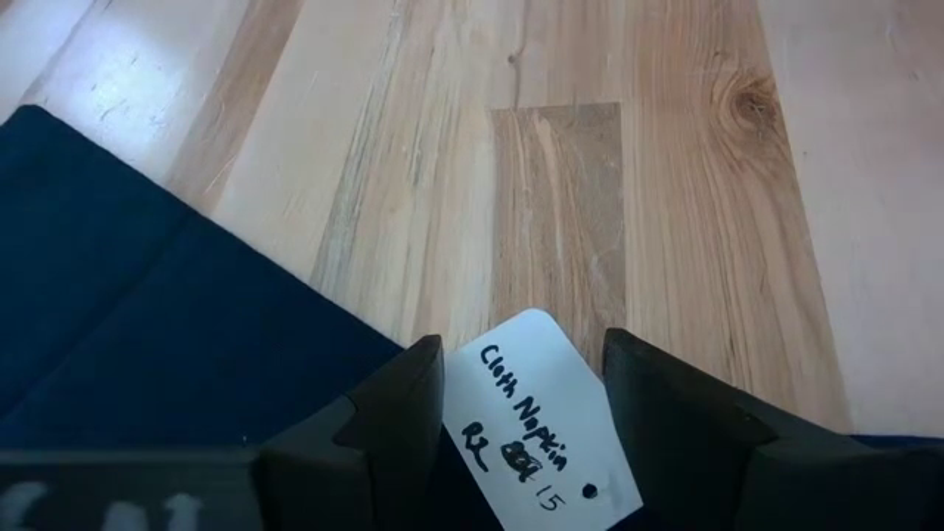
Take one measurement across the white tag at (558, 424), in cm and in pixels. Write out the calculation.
Physical size ≈ 3.2 cm
Edge pixels: (473, 473), (606, 397)
Size in the image = √((606 - 473)² + (473 - 397)²) = 153 px
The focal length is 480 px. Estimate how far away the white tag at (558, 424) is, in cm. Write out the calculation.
Depth = focal length · physical size / size in the image = 480 · 3.2 / 153 = 10.0 cm
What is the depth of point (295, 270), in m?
0.143
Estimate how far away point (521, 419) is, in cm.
10.3
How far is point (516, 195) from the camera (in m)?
0.140
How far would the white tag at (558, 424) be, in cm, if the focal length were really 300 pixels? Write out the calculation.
Depth = focal length · physical size / size in the image = 300 · 3.2 / 153 = 6.3 cm
